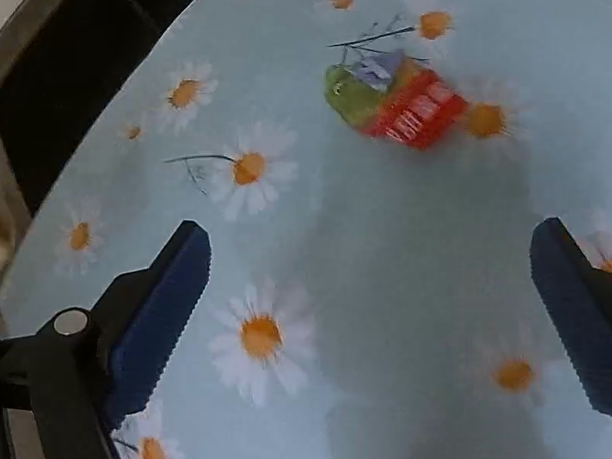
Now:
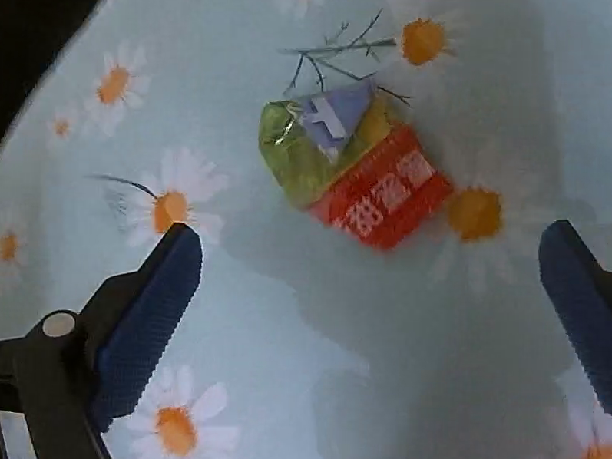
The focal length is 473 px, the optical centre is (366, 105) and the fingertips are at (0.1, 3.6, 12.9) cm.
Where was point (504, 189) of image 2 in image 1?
[503, 103]
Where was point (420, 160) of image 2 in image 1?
[442, 87]
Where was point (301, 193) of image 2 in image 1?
[360, 120]
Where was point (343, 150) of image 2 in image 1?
[389, 87]
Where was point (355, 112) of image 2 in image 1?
[394, 66]
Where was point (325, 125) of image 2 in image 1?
[374, 73]
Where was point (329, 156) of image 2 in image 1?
[379, 90]
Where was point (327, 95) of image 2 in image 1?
[372, 60]
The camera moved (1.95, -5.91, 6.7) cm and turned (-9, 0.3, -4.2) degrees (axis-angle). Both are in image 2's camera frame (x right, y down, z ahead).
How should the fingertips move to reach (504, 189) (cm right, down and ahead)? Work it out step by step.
Match in image 1: (503, 103)
Lens distortion: small
Without the rotation = (503, 103) rotated by (9, -0.3, 4.2) degrees = (504, 38)
Parallax in y = 38 - 189 = -151 px
Pixels from centre = 38 - 105 = -67 px
Depth = (focal length × move down - pixels from centre × move ahead) / parallax = (473 × (-5.91) - (-67) × 6.7) / (-151) = (-2795.43 - (-448.9)) / (-151) = -2346.53 / (-151) = 15.5 cm
Right of the camera ≈ 4.8 cm
Down from the camera ≈ 2.9 cm
Offset = (right, down, depth) - fingertips = (4.8, 2.9, 15.5) - (0.1, 3.6, 12.9) = (4.7, -0.7, 2.6) cm
Would closing now pinch that exact spot? no
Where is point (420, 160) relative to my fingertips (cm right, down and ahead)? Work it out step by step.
Match in image 1: (442, 87)
Lens distortion: small
Without the rotation = (442, 87) rotated by (9, -0.3, 4.2) degrees = (445, 17)
Parallax in y = 17 - 160 = -143 px
Pixels from centre = 17 - 105 = -88 px
Depth = (focal length × move down - pixels from centre × move ahead) / parallax = (473 × (-5.91) - (-88) × 6.7) / (-143) = (-2795.43 - (-589.6)) / (-143) = -2205.83 / (-143) = 15.4 cm
Right of the camera = (x - centre x) × depth / focal length = (420 - 366) × 15.4 / 473 = 1.8 cm
Down from the camera = (y - centre y) × depth / focal length = (160 - 105) × 15.4 / 473 = 1.8 cm
Offset = (right, down, depth) - fingertips = (1.8, 1.8, 15.4) - (0.1, 3.6, 12.9) = (1.7, -1.8, 2.5) cm
Would closing now pinch that exact spot? no
